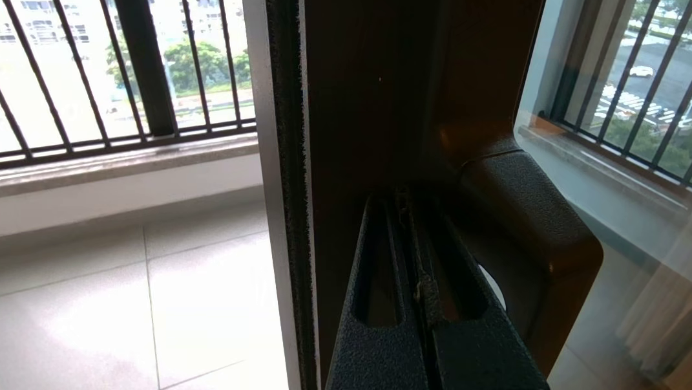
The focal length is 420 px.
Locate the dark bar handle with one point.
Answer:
[527,235]

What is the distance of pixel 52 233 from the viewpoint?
161.7 centimetres

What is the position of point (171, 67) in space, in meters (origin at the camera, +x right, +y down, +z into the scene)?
(-0.642, -0.470, 1.589)

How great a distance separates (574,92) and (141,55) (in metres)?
1.874

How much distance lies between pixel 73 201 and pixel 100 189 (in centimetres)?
10.1

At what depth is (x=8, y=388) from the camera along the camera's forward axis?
1156mm

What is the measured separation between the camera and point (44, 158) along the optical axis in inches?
61.71

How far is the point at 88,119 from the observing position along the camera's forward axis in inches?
62.52

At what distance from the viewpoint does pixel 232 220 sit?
173.9cm

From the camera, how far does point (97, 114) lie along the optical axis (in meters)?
1.583

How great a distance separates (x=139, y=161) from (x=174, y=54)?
0.413 metres

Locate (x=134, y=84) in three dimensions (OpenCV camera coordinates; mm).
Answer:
(-771, -404, 1579)

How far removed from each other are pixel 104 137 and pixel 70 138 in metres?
0.113

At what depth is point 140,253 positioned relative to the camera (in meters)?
1.572

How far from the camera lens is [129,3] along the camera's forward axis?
1.427 meters
